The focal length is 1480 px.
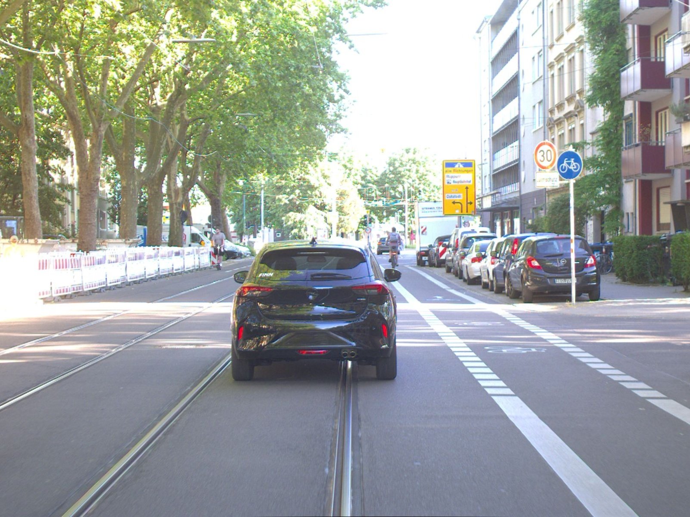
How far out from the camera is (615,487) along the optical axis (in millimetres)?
8955

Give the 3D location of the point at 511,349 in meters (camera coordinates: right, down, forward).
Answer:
(2.13, 1.17, 18.94)

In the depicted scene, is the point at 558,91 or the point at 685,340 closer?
the point at 685,340

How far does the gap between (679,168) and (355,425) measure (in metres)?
39.6

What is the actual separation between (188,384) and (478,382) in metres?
2.92

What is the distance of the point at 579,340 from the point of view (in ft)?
67.2

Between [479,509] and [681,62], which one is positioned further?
[681,62]

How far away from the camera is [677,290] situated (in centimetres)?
3374

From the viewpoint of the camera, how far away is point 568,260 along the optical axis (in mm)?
31884

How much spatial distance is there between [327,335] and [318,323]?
6.6 inches

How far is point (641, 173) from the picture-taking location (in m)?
52.1

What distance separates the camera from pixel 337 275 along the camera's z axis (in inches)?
568

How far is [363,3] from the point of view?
7436cm

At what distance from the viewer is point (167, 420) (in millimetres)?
12103

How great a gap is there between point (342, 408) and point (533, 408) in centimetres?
168

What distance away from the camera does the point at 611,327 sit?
2332 cm

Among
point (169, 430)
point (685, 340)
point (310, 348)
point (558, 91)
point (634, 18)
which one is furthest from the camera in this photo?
point (558, 91)

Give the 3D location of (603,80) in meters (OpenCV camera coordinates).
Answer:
(10.04, -6.88, 57.16)

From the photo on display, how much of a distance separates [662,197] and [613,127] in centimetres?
475

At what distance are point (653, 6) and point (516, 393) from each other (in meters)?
38.0

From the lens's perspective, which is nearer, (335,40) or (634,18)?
(634,18)

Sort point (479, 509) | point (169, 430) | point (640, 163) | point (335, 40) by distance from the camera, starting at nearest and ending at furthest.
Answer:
point (479, 509), point (169, 430), point (640, 163), point (335, 40)

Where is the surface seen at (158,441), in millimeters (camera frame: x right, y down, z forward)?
(-1367, 1335, 10860)
